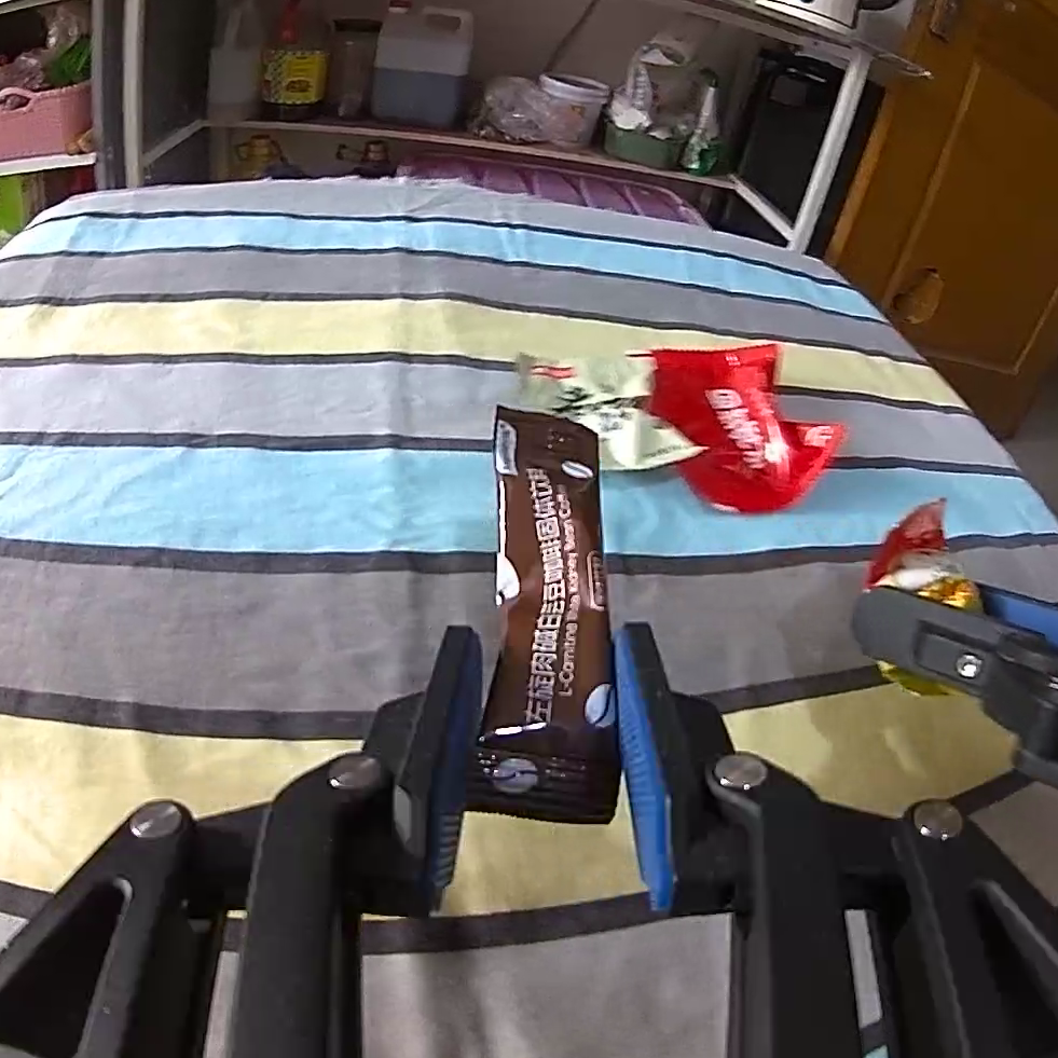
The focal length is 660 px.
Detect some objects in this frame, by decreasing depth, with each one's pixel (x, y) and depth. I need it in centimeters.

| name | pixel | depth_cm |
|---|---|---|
| white plastic jug | [437, 40] | 91.9 |
| light green snack packet | [607, 396] | 26.6 |
| red snack packet | [752, 459] | 25.7 |

